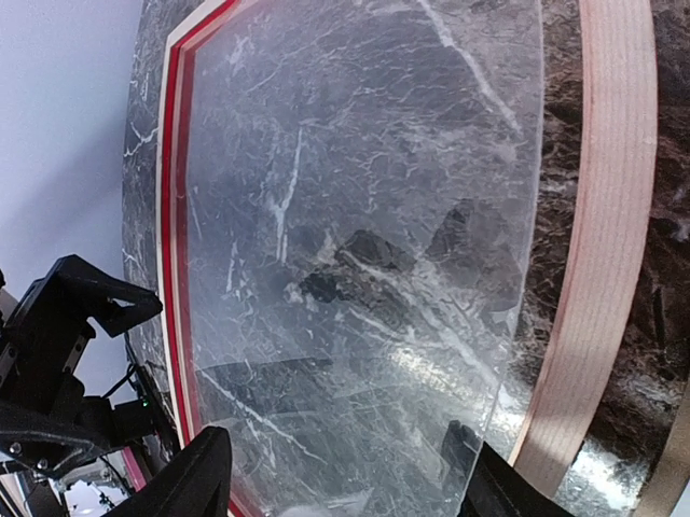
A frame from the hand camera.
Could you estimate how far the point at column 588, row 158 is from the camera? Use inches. 3.1in
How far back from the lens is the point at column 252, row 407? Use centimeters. 24.6cm
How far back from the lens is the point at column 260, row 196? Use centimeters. 20.4cm
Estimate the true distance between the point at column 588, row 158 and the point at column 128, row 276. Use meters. 0.618m
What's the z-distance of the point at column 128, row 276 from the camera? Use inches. 21.4in
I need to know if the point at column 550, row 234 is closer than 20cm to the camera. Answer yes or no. Yes
